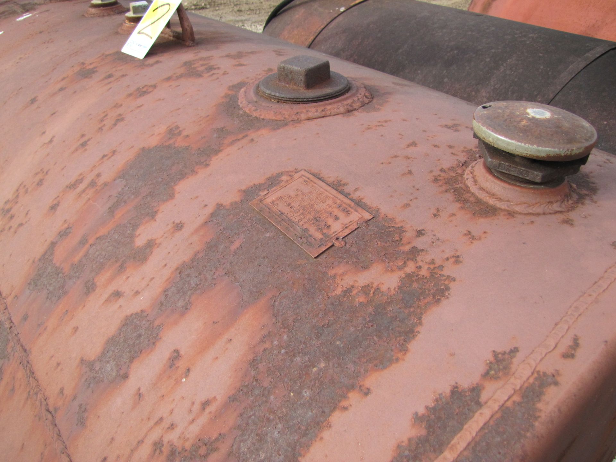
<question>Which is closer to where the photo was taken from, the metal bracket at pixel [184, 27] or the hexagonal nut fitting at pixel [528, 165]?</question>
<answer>hexagonal nut fitting</answer>
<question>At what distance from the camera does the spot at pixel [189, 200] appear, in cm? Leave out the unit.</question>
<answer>51.9</answer>
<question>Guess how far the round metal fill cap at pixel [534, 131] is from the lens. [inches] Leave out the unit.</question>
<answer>16.3</answer>
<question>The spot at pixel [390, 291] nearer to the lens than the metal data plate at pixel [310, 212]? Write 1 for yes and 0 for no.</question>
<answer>1</answer>
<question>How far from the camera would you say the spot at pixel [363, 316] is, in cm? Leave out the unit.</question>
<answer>39.7</answer>
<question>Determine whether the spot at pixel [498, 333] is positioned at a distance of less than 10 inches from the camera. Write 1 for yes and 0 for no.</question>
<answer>0</answer>
